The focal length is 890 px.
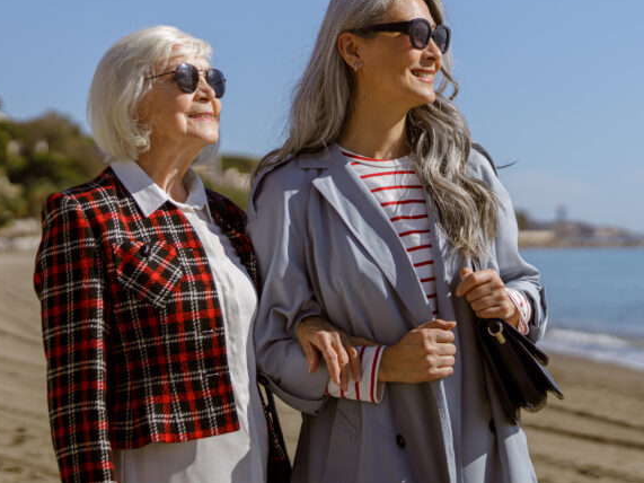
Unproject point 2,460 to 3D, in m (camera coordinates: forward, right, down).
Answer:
(5.98, -2.12, 1.46)

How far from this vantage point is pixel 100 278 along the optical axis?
1.91 metres

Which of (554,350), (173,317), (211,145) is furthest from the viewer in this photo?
(554,350)

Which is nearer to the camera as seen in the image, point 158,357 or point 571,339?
point 158,357

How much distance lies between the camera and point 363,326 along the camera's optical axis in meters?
2.02

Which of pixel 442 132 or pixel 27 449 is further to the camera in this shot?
pixel 27 449

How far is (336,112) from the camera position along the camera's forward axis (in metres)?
2.20

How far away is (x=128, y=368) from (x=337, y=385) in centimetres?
45

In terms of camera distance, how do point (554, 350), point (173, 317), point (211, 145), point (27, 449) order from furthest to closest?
point (554, 350) → point (27, 449) → point (211, 145) → point (173, 317)

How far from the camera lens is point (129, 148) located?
212 centimetres

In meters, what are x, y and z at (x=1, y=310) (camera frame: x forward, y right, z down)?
(15.92, -5.60, 1.22)

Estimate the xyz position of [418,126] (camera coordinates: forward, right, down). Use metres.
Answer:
(2.24, 0.24, -0.29)

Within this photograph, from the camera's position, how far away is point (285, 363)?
6.50ft

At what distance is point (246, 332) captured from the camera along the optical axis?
2049 millimetres

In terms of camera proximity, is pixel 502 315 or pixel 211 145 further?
pixel 211 145

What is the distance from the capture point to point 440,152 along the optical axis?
217 cm

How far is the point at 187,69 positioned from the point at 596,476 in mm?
4890

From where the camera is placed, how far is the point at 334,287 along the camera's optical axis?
2.04 meters

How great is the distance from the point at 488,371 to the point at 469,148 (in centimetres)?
57

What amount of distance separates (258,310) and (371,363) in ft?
1.02

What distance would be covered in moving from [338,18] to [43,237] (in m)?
0.86

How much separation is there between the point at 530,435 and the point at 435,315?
554cm

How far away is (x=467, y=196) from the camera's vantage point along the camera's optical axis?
206cm
